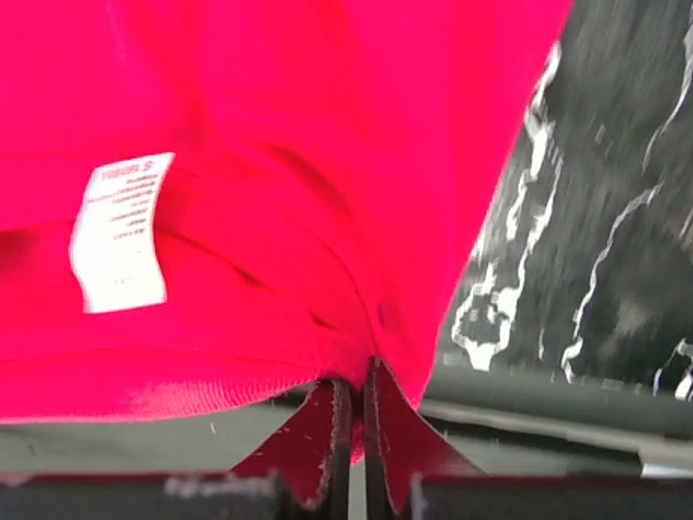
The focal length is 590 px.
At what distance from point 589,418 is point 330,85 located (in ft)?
0.62

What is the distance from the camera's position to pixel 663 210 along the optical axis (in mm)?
205

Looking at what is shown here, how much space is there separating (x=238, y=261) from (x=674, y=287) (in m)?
0.17

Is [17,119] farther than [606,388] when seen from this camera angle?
No

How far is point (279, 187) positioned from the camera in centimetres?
15.5

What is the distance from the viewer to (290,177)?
0.16m

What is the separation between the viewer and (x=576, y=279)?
223 mm

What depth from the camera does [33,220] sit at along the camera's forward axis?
0.519ft

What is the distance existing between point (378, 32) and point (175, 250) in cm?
7.7

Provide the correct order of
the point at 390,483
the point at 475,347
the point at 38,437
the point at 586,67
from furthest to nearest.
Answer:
1. the point at 38,437
2. the point at 475,347
3. the point at 586,67
4. the point at 390,483

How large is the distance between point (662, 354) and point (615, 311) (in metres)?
0.03

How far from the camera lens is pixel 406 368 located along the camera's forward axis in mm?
154

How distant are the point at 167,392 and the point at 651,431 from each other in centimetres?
22.3

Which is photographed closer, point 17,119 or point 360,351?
point 360,351

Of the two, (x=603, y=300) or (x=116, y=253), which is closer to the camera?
(x=116, y=253)

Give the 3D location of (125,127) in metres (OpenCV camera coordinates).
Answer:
(-0.061, -0.037, 0.167)

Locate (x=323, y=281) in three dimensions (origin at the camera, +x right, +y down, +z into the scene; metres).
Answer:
(-0.006, 0.005, 0.144)

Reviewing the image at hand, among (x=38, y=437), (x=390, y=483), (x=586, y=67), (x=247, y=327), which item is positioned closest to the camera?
(x=390, y=483)

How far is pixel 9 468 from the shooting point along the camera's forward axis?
0.35m

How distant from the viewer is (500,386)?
0.26 meters

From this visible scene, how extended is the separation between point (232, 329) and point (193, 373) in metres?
0.01

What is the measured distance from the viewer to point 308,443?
8.9 cm

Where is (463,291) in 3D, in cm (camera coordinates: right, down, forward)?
(4.7, 1.3, 23.5)
